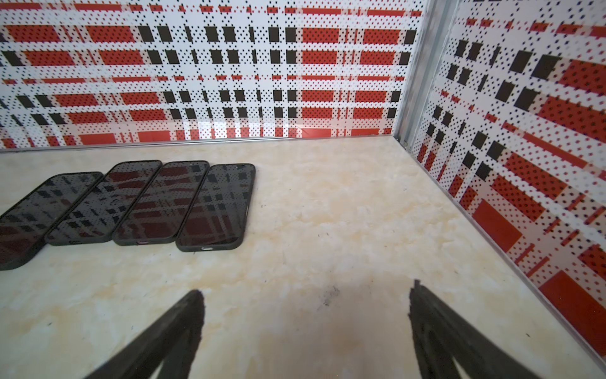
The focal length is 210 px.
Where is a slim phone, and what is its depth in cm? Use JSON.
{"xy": [154, 219], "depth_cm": 26.3}
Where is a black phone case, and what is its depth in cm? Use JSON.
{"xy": [150, 241], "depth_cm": 24.1}
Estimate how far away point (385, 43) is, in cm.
41.0
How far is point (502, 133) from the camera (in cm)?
29.6
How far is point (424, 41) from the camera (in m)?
0.401
